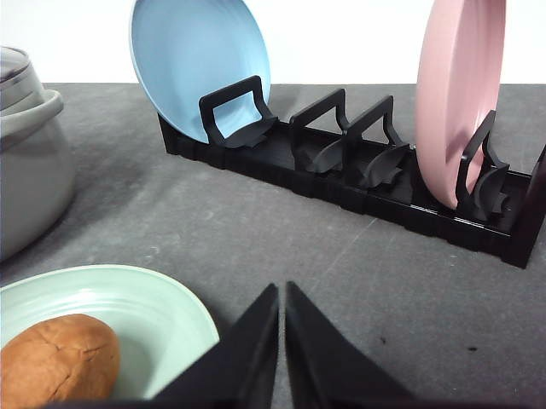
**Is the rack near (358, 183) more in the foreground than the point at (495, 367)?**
no

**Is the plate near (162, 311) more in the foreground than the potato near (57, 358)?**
no

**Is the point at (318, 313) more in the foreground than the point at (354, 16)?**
yes

